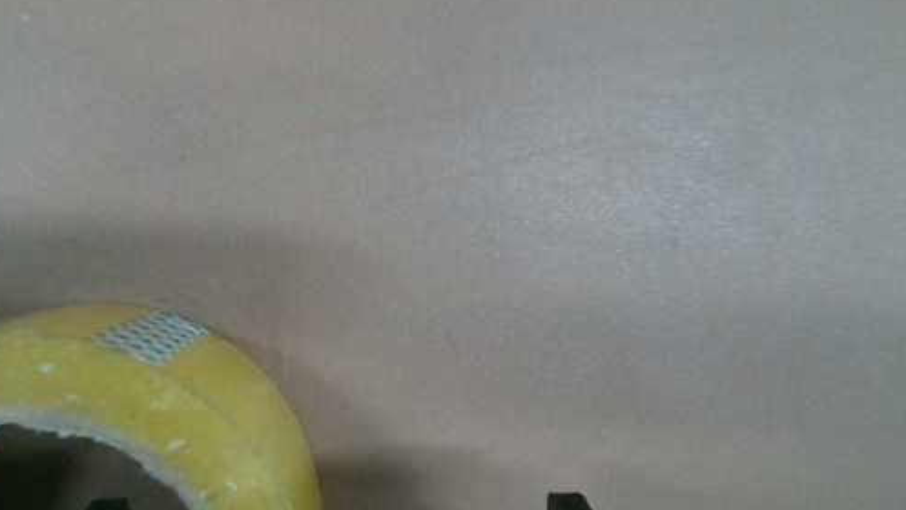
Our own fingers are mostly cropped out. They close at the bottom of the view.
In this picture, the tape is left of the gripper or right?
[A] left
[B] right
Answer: [A]
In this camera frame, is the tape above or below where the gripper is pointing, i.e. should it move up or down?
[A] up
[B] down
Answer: [A]
